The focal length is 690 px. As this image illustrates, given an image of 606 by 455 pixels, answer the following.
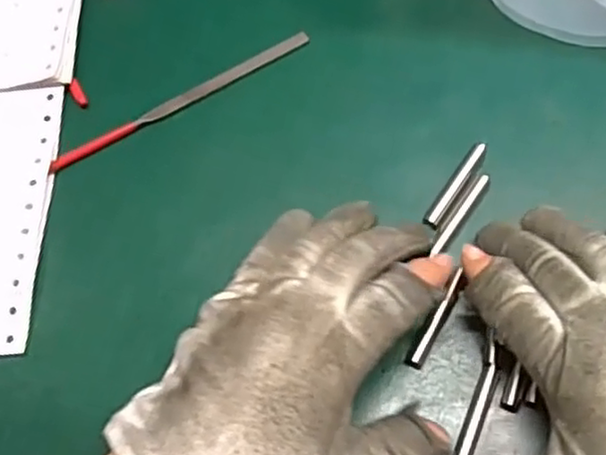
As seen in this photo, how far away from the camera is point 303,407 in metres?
0.245

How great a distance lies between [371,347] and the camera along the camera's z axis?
0.254 m

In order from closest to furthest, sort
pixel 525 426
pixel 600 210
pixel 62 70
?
pixel 525 426 < pixel 600 210 < pixel 62 70

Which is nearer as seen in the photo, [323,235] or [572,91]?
[323,235]

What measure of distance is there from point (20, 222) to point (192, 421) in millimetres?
148

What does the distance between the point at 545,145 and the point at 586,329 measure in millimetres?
116

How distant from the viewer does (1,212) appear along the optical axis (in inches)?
13.56

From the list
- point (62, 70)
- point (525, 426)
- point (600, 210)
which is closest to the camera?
point (525, 426)

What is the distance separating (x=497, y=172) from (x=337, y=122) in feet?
0.281

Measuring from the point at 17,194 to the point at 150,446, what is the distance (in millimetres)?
158

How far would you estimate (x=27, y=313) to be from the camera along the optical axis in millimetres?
330

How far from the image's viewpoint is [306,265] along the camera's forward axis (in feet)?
0.932

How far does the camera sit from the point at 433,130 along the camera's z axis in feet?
1.097

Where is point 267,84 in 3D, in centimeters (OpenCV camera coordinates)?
(-1.7, -7.5, 36.5)

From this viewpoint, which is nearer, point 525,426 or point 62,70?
point 525,426

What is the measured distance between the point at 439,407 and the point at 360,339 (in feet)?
0.185

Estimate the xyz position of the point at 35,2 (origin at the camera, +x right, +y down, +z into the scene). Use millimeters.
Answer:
(-142, -123, 393)

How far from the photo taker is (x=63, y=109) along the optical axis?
1.222ft

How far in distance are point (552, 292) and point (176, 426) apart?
146 mm

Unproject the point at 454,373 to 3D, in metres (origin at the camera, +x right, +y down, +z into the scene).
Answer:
(0.065, 0.061, 0.285)

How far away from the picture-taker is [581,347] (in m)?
0.233

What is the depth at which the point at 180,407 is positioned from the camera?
258 mm
